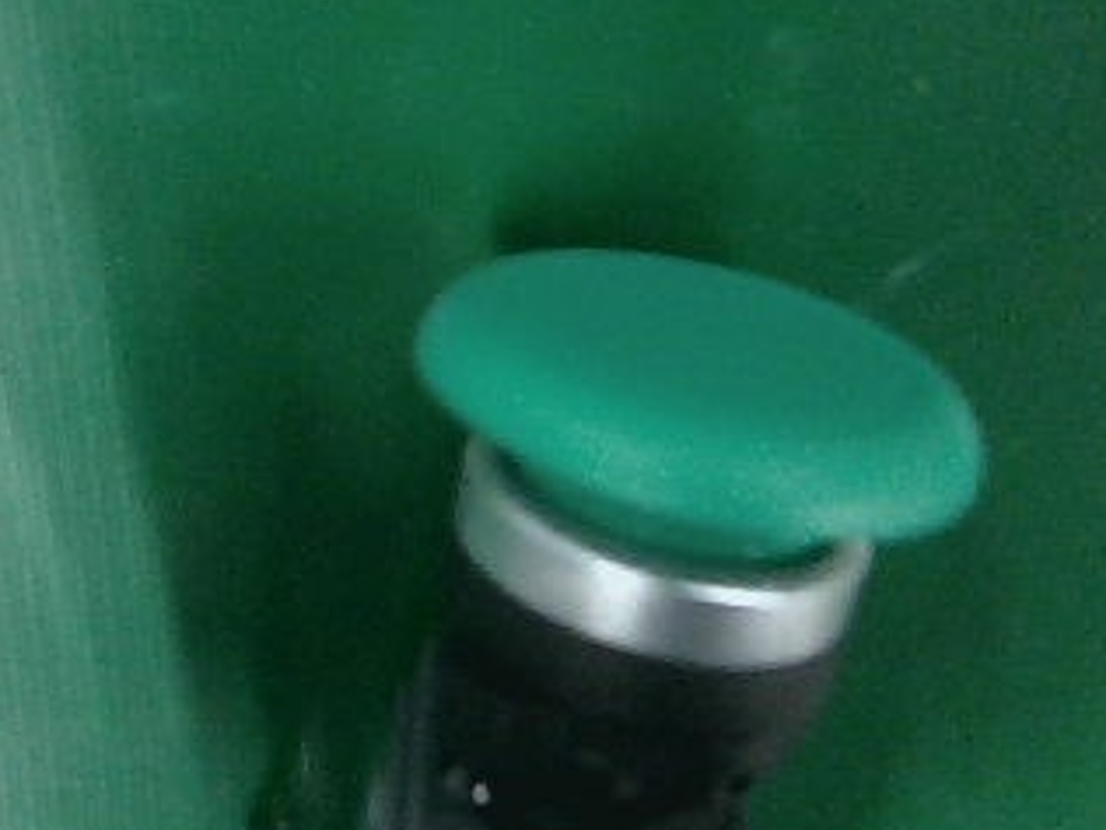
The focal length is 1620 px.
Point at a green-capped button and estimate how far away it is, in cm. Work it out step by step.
Location: (701, 411)
Edge pixels: (418, 355), (981, 467)
Size in pixels = sqrt((981 - 418)^2 + (467 - 355)^2) = 574 px
True size ≈ 4.1 cm
Depth = focal length * true size / size in pixels = 1620 * 4.1 / 574 = 11.6 cm
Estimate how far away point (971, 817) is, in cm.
14.9
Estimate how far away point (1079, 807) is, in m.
0.149
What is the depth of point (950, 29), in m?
0.122
